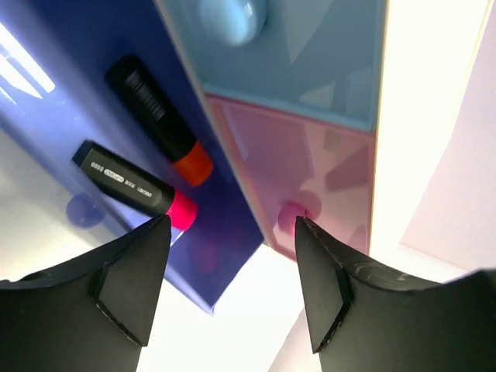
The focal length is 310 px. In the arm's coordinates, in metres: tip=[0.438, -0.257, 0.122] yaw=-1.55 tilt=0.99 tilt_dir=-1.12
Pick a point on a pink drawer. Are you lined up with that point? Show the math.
Pink drawer: pixel (300, 166)
Where the gripper would land if it went straight down: (124, 174)
Error right in the image ≈ 0.015 m
Error up in the image ≈ 0.034 m
Image right, in the arm's axes = (cos(yaw), sin(yaw)) = (cos(-1.55), sin(-1.55)) = (0.021, -1.000)
Image up, in the arm's axes = (-sin(yaw), cos(yaw)) = (1.000, 0.021)
Move = error right × image right + error up × image up = 0.015 × (0.021, -1.000) + 0.034 × (1.000, 0.021) = (0.034, -0.014) m
Goal = tip + move = (0.438, -0.257) + (0.034, -0.014) = (0.472, -0.271) m
Distance to move = √(0.034² + (-0.014)²) = 0.037 m
Lined up (within 0.02 m)? 0.037 ≥ 0.02, so no
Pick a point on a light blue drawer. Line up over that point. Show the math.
Light blue drawer: pixel (311, 65)
Where the gripper would land if it went straight down: (124, 174)
Error right in the image ≈ -0.006 m, ignoring height (the point only appears right of the landing spot because of the viewpoint)
Error up in the image ≈ 0.077 m
Image right, in the arm's axes = (cos(yaw), sin(yaw)) = (cos(-1.55), sin(-1.55)) = (0.021, -1.000)
Image up, in the arm's axes = (-sin(yaw), cos(yaw)) = (1.000, 0.021)
Move = error right × image right + error up × image up = -0.006 × (0.021, -1.000) + 0.077 × (1.000, 0.021) = (0.077, 0.008) m
Goal = tip + move = (0.438, -0.257) + (0.077, 0.008) = (0.515, -0.249) m
Distance to move = √(0.077² + 0.008²) = 0.077 m
Lined up to begin with (within 0.02 m)? 0.077 ≥ 0.02, so no
